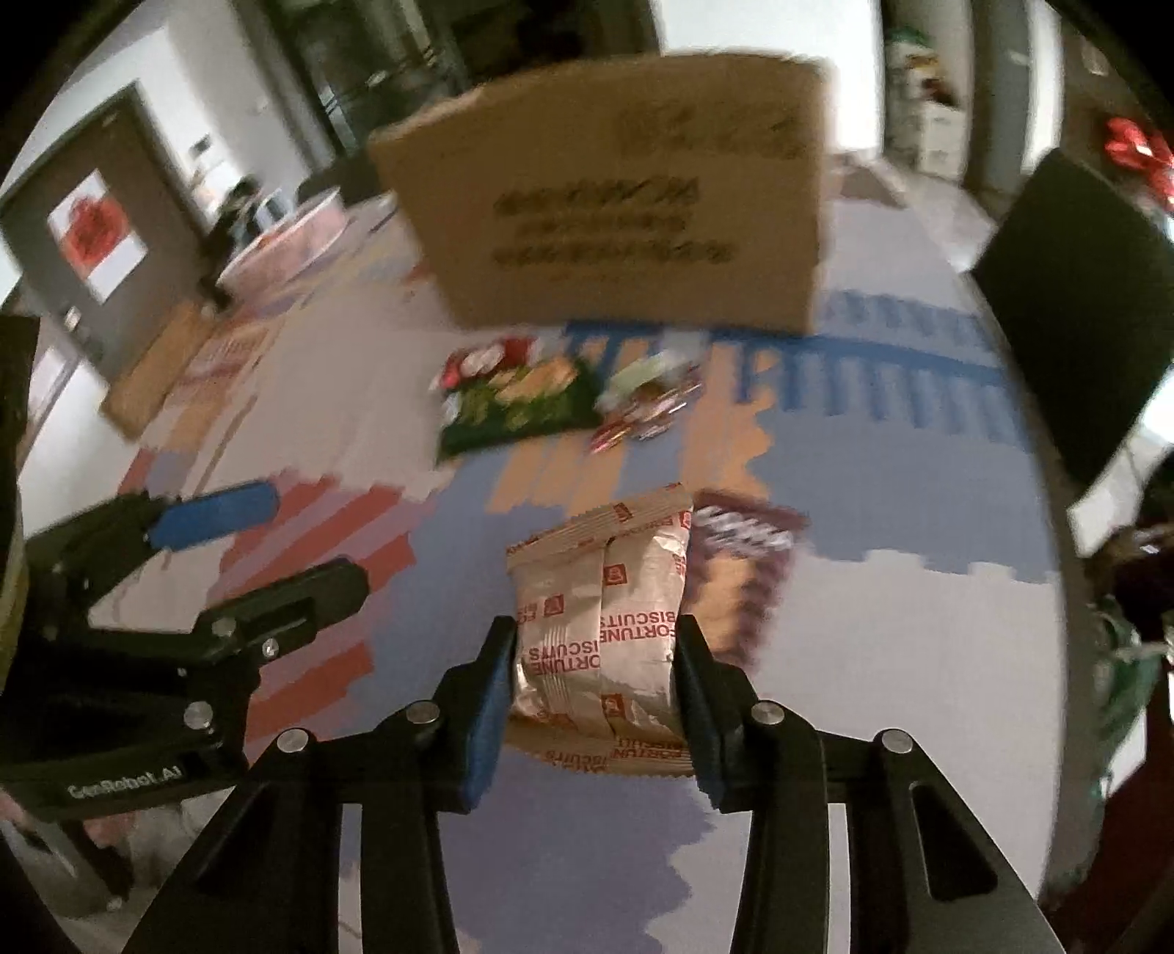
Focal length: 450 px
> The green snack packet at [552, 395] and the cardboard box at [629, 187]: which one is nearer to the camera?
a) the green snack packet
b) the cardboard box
b
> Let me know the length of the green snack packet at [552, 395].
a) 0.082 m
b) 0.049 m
a
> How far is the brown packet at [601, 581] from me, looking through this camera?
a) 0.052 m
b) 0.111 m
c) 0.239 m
b
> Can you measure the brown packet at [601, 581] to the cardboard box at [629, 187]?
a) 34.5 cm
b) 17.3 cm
b
